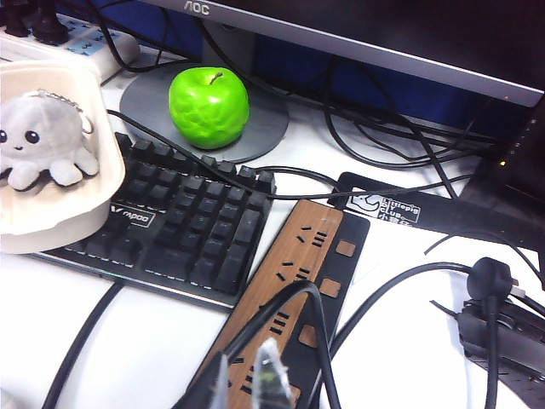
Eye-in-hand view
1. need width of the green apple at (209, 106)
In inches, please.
About 3.1in
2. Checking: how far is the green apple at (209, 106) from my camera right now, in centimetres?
About 36.3cm
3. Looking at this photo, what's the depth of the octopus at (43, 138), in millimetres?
About 285mm
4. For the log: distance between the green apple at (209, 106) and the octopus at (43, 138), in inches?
About 5.5in
